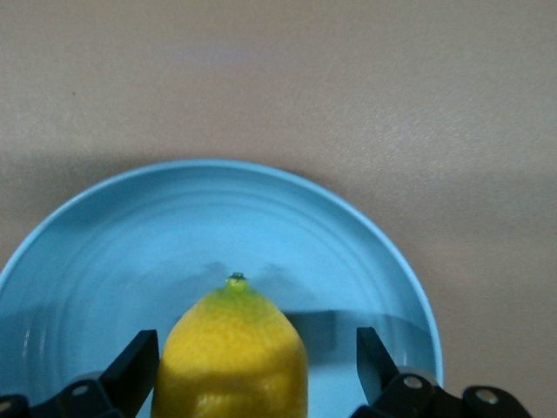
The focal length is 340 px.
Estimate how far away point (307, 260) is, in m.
0.153
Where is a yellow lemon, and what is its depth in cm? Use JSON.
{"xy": [230, 356], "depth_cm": 10.9}
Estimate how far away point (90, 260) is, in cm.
14.4
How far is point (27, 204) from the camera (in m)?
0.155
